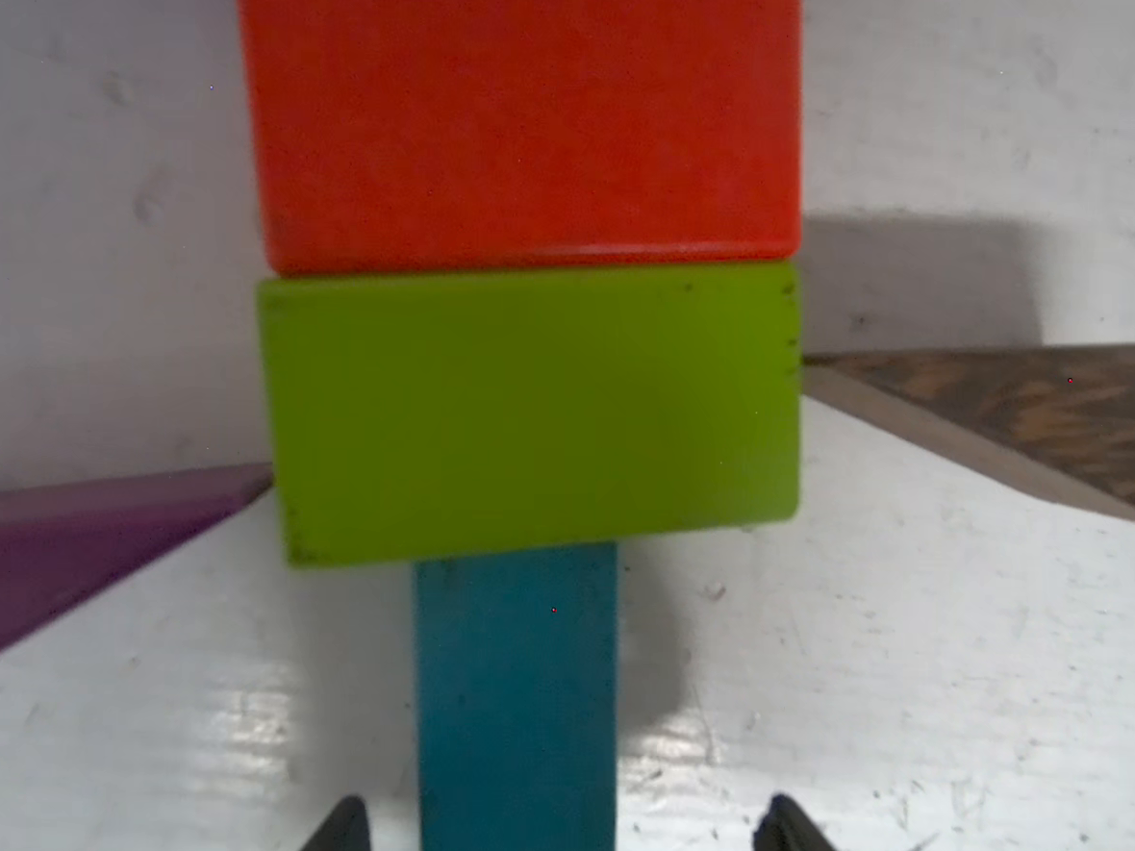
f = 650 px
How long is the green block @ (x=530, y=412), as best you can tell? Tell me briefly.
Tip to tip, the green block @ (x=530, y=412) measures about 6.0 centimetres.
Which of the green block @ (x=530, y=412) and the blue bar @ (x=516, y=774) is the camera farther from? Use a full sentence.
Given the green block @ (x=530, y=412) and the blue bar @ (x=516, y=774), the farther one from the lens is the blue bar.
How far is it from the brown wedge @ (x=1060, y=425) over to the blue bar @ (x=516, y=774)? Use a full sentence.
distance from the brown wedge @ (x=1060, y=425) to the blue bar @ (x=516, y=774) is roughly 8.6 centimetres
